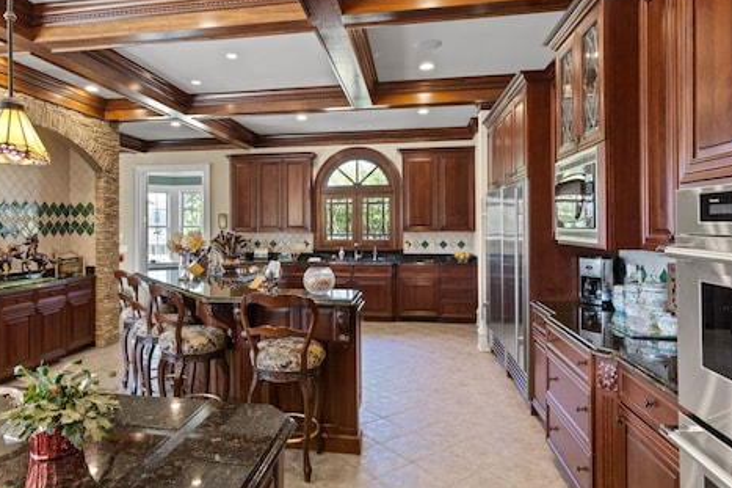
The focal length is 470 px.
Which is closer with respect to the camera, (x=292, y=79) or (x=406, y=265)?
(x=292, y=79)

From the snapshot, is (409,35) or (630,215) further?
(409,35)

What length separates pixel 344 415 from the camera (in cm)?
331

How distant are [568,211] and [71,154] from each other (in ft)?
19.4

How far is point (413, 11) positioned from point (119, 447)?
2643mm

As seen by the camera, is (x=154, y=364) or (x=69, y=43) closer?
(x=69, y=43)

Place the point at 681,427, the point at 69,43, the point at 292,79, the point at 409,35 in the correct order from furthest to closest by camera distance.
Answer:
the point at 292,79 → the point at 409,35 → the point at 69,43 → the point at 681,427

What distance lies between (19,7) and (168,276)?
2.47m

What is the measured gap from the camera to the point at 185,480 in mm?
1118

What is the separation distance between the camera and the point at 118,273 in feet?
12.7

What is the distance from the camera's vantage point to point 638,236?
8.11 feet

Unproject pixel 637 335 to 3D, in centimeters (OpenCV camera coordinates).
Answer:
(137, 45, 258)

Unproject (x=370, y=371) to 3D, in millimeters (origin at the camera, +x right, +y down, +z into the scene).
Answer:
(29, 1292, 4983)

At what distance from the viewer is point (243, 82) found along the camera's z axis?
4.84 m

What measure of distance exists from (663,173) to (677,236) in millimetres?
805

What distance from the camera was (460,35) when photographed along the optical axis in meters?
3.66

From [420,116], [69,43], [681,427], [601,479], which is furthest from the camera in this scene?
[420,116]

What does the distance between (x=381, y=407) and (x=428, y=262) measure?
3.40 meters

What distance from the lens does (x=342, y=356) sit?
329cm

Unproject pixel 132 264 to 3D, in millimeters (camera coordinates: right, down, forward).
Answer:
(-4066, 348, 7946)

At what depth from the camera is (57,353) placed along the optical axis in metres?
4.95

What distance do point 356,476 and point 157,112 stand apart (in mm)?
4392

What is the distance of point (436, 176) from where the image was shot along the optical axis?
24.3 ft
